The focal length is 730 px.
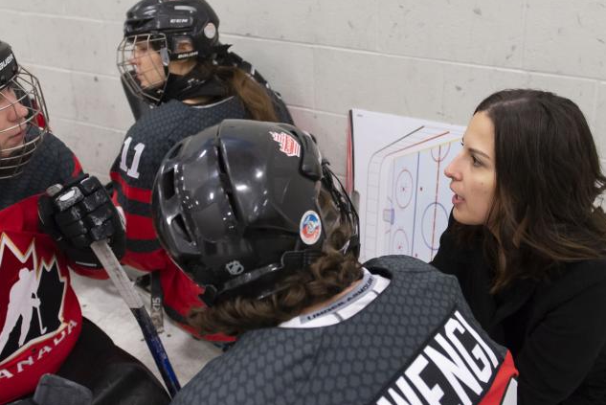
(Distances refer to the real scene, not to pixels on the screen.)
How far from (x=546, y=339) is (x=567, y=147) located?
0.40 meters

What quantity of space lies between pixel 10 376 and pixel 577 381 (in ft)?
4.16

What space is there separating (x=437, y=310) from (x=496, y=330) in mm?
695

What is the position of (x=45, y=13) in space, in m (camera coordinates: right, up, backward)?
(-1.11, 0.82, -3.14)

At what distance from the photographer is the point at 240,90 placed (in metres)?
2.29

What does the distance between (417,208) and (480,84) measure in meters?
0.53

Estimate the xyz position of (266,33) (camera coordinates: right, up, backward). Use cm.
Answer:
(-13, 61, -260)

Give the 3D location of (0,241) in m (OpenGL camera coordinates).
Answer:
(-0.67, -0.09, -1.63)

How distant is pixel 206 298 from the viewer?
1.04 metres

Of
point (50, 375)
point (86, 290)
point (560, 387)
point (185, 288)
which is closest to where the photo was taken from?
point (50, 375)

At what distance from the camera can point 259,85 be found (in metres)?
2.36

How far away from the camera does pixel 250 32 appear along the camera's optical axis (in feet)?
8.64

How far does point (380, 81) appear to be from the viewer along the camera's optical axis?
2449mm

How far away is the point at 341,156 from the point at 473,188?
1.16 m

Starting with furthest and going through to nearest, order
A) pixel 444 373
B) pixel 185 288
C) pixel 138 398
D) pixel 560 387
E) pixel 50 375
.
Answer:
1. pixel 185 288
2. pixel 138 398
3. pixel 560 387
4. pixel 50 375
5. pixel 444 373

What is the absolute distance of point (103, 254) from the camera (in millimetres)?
1764

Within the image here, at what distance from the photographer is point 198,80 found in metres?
2.28

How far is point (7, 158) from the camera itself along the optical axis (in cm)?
155

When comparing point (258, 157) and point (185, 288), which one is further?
point (185, 288)

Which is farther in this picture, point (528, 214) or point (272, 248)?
point (528, 214)

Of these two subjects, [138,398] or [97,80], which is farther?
[97,80]

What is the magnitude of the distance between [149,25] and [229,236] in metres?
1.48

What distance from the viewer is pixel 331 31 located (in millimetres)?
2459
